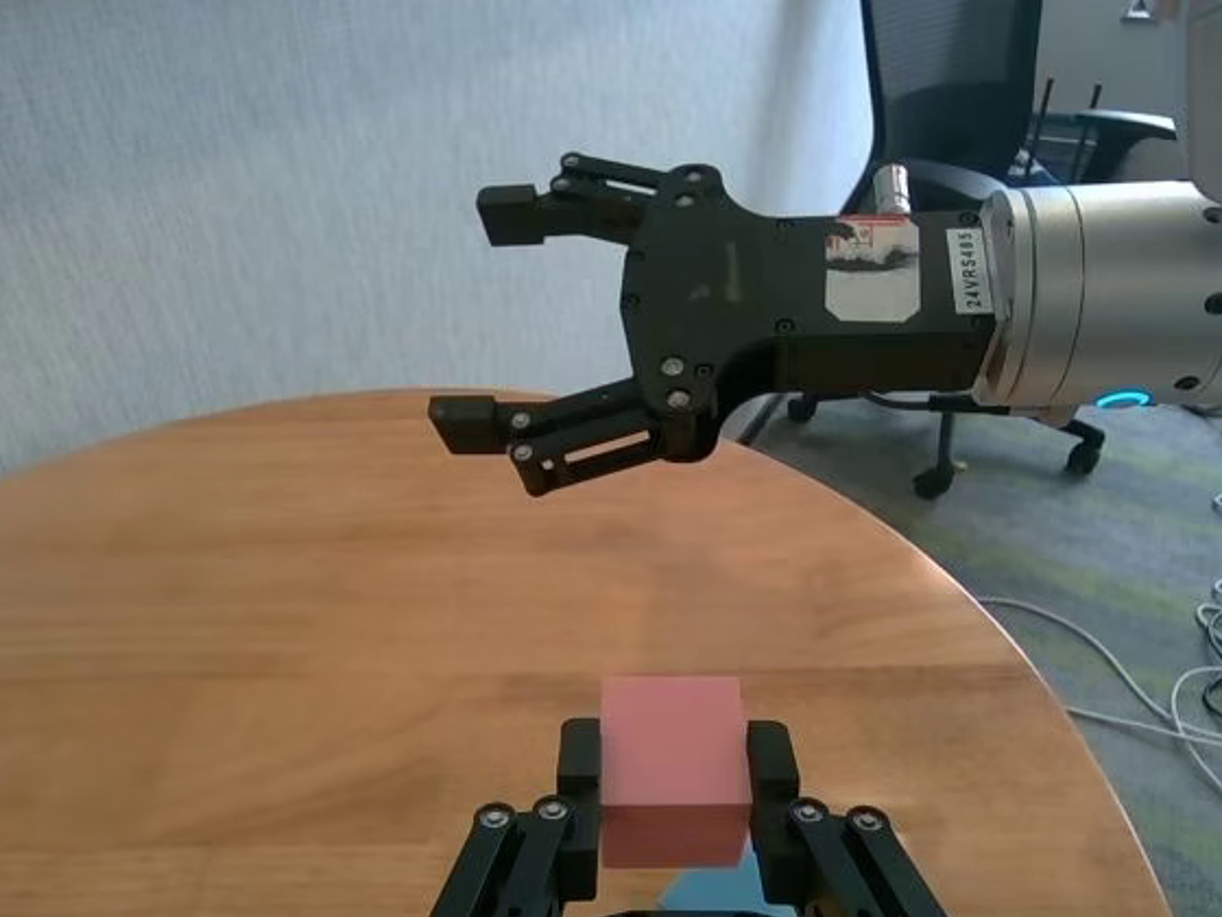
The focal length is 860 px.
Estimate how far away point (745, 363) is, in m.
0.226
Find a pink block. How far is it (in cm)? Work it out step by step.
Location: (677, 787)
Opposite edges: (675, 677), (675, 865)
Span in pixels = 865 - 677 = 188 px
True span ≈ 3.9 cm
Distance from the camera = focal length × true span / span in pixels = 860 × 3.9 / 188 = 17.8 cm
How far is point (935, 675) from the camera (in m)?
0.347
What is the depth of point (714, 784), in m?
0.168
